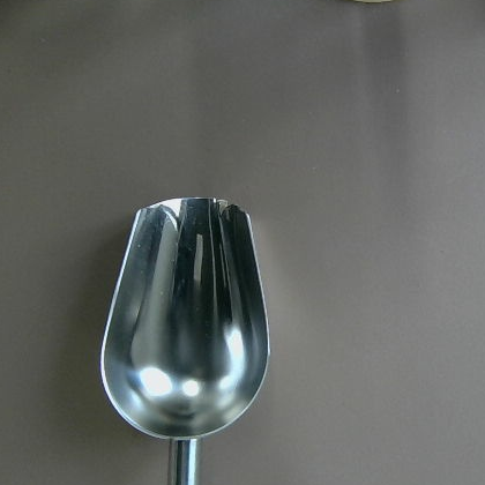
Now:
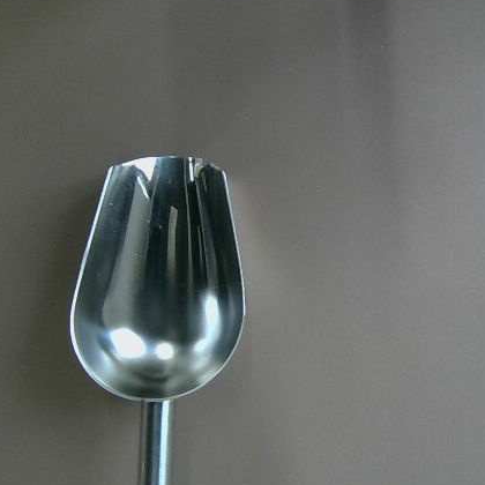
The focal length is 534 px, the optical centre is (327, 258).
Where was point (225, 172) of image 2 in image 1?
[248, 213]
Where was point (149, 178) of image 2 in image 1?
[176, 219]
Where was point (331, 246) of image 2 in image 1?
[350, 283]
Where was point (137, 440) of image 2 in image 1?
[162, 472]
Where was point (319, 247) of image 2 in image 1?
[338, 284]
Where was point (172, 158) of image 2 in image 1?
[197, 199]
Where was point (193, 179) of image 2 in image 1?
[217, 219]
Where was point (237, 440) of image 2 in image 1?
[259, 472]
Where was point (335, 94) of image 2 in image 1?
[353, 136]
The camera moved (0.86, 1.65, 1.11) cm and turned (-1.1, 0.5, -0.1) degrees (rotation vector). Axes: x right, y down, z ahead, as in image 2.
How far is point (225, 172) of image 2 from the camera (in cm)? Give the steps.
Same point in image 1: (248, 213)
Lens distortion: small
With the camera's turn undone = (248, 213) rotated by (1.1, -0.5, 0.1) degrees = (243, 202)
Disparity in y = 202 - 172 = 30 px
Pixels from centre = 202 - 258 = -56 px
Depth = (focal length * move down - pixels from centre * move ahead) / disparity = (534 * 1.65 - (-56) * 1.11) / 30 = (881.1 - (-62.16)) / 30 = 943.26 / 30 = 31.4 cm
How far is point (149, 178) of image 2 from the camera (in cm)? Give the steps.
Same point in image 1: (176, 219)
Lens distortion: small
With the camera's turn undone = (176, 219) rotated by (1.1, -0.5, 0.1) degrees = (171, 208)
Disparity in y = 208 - 178 = 30 px
Pixels from centre = 208 - 258 = -50 px
Depth = (focal length * move down - pixels from centre * move ahead) / disparity = (534 * 1.65 - (-50) * 1.11) / 30 = (881.1 - (-55.5)) / 30 = 936.6 / 30 = 31.2 cm
